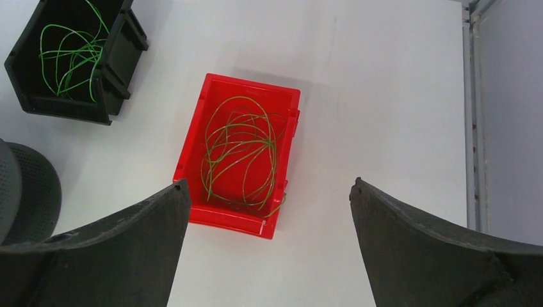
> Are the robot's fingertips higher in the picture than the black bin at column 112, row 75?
no
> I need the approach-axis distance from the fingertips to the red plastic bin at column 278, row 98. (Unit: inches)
7.6 inches
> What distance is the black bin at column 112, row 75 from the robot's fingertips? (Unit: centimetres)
32.1 centimetres
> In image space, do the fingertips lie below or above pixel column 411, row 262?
above
